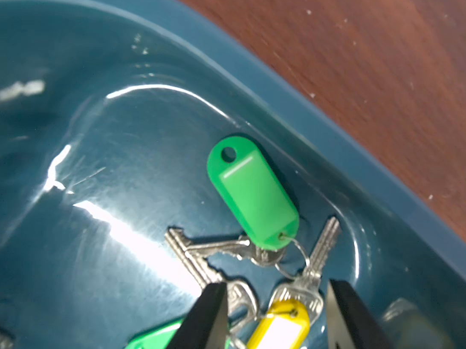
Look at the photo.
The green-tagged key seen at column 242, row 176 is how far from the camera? Roughly 0.118 m.
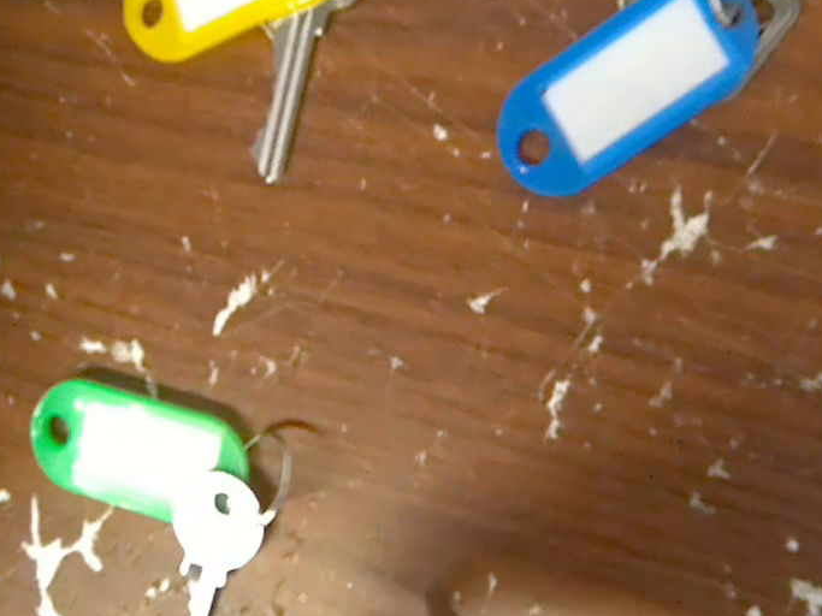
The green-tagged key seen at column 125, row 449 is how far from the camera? Roughly 0.164 m.
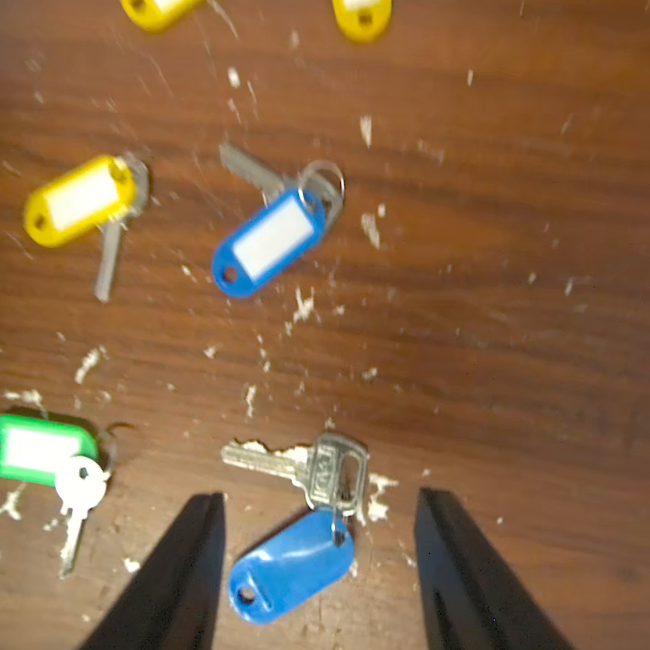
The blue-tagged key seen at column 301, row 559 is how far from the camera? Roughly 0.156 m.
